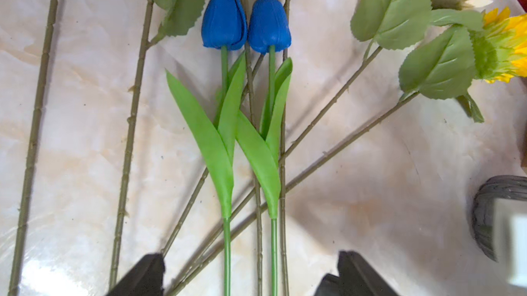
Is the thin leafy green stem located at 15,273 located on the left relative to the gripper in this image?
yes

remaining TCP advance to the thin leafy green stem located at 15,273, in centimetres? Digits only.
4.3

